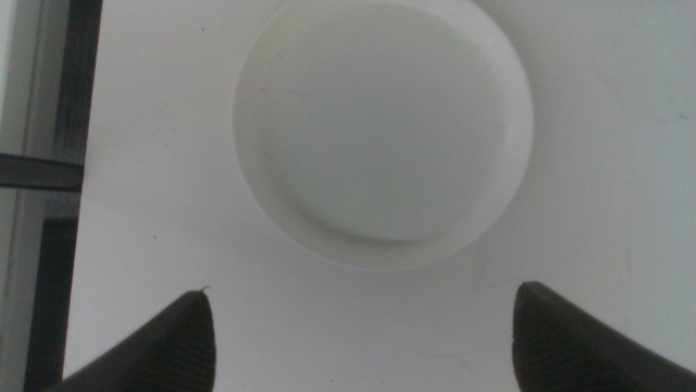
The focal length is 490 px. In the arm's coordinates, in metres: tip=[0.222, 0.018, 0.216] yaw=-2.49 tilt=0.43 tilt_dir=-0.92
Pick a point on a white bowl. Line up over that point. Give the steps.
White bowl: at (383, 129)
Spot straight below the gripper: (359, 257)
Offset right in the picture ~ 0.018 m
Offset up in the picture ~ 0.080 m
Picture right, in the arm's axes = (cos(yaw), sin(yaw)) = (cos(-2.49), sin(-2.49)) = (-0.795, -0.606)
Picture up, in the arm's axes = (-sin(yaw), cos(yaw)) = (0.606, -0.795)
Move = offset right * picture right + offset up * picture up = 0.018 * (-0.795, -0.606) + 0.080 * (0.606, -0.795) = (0.034, -0.075) m
Target = tip + move = (0.222, 0.018) + (0.034, -0.075) = (0.256, -0.057) m
Length of the move = sqrt(0.034**2 + (-0.075)**2) = 0.082 m
Lined up already (within 0.02 m)? 0.082 >= 0.02, so no
